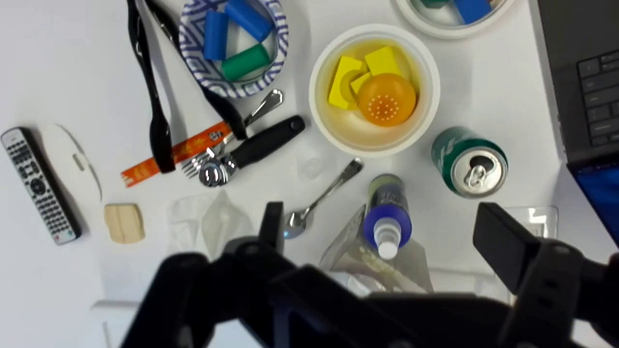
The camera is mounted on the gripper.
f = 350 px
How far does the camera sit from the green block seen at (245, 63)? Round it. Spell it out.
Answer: Forty-eight centimetres
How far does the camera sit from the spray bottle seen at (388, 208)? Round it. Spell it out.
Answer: Thirty-eight centimetres
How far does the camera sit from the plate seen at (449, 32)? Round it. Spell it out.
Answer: Forty-three centimetres
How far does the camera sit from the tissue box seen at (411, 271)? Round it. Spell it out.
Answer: Forty-two centimetres
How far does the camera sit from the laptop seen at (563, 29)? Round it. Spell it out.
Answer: Forty-one centimetres
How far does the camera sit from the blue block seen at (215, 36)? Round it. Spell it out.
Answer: Forty-seven centimetres
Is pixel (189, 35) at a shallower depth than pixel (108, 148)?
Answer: Yep
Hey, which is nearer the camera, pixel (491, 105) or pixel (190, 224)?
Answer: Pixel (491, 105)
